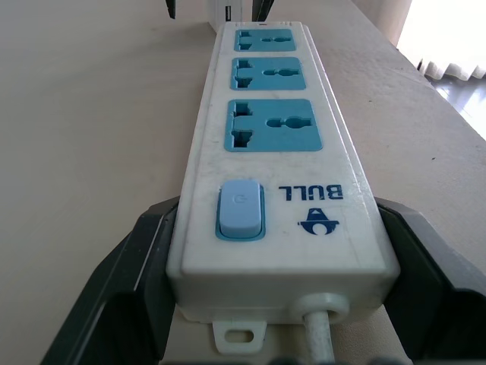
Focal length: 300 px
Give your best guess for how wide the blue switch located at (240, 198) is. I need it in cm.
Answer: 1 centimetre
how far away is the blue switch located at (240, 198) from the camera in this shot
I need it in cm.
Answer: 8 centimetres
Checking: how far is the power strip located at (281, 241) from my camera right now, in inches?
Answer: 3 inches
